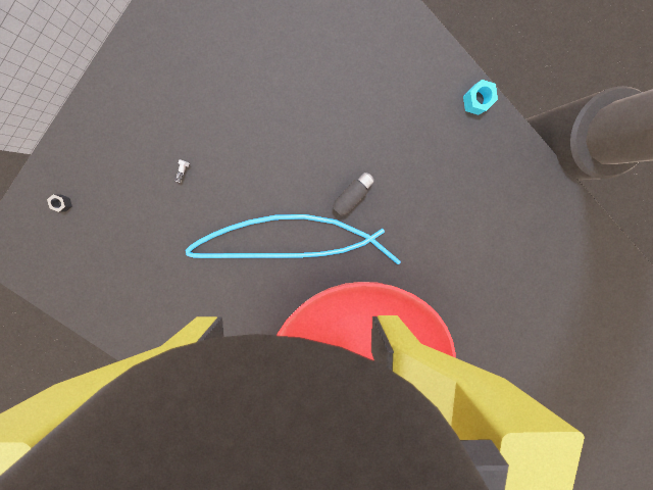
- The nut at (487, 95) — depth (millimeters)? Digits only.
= 258
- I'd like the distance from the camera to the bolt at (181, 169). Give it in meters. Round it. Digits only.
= 0.26
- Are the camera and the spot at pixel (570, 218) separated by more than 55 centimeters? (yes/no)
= No
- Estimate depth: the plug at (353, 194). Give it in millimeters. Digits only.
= 260
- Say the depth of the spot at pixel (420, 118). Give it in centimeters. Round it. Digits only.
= 27
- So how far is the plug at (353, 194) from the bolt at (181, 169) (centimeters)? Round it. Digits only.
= 18
